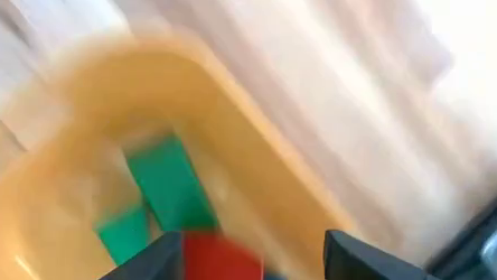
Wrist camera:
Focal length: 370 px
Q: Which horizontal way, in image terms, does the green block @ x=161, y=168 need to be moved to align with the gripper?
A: right
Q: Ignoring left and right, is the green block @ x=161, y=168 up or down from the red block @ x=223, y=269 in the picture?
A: up
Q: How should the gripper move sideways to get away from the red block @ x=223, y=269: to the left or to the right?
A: right
